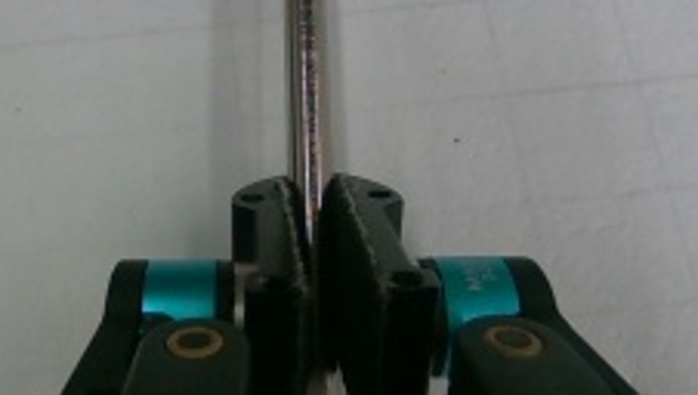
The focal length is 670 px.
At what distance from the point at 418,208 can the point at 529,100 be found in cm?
2.9

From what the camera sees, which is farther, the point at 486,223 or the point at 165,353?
the point at 486,223

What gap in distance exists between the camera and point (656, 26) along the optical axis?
133 millimetres

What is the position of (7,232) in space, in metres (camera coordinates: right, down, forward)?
(-0.058, 0.006, 0.107)

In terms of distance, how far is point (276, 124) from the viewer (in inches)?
4.60

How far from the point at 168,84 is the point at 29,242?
3.7cm

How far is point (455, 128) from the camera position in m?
0.123

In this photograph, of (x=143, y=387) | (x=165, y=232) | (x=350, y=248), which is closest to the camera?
(x=143, y=387)

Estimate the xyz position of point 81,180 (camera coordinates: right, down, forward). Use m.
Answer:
(-0.046, -0.003, 0.111)

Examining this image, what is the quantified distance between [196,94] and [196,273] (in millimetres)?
46

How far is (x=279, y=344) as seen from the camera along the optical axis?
0.077 m

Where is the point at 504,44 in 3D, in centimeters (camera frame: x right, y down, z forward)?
(2.8, -2.8, 12.8)

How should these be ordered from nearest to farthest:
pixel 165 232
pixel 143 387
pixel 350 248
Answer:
pixel 143 387
pixel 350 248
pixel 165 232

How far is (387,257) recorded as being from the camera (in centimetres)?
8.0

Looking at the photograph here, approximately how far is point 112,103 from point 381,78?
48mm

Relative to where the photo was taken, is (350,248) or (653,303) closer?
(350,248)

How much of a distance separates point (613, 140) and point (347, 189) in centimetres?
5.7

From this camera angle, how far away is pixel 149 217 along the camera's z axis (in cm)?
11.1

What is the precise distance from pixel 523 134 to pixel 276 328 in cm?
6.6

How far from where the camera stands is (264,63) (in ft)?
0.398

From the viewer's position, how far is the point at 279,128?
116 millimetres

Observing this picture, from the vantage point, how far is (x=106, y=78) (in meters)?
0.117

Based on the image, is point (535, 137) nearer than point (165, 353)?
No
